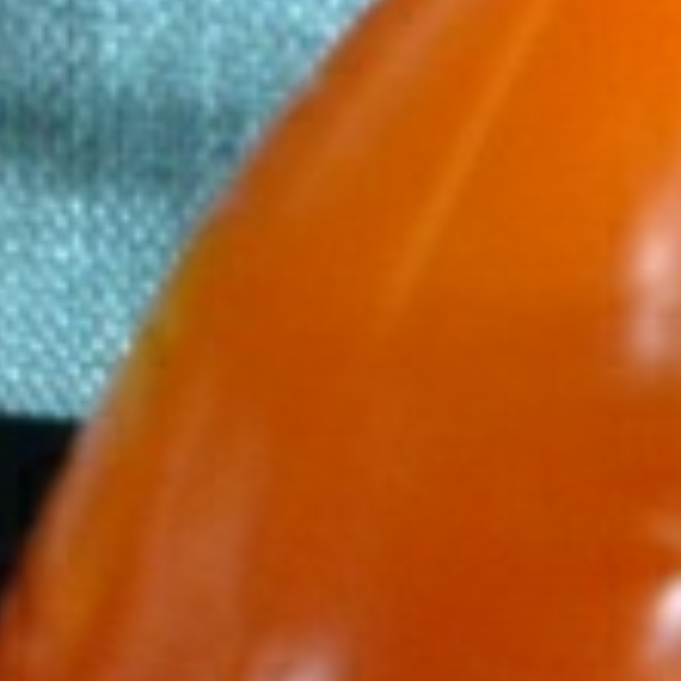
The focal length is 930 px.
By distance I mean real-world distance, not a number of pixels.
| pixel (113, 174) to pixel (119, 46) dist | 0.013 metres |
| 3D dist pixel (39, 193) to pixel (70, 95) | 0.011 metres |
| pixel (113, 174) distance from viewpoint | 0.102 metres |
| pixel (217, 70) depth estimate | 0.100 metres |
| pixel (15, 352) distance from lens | 0.105 metres |
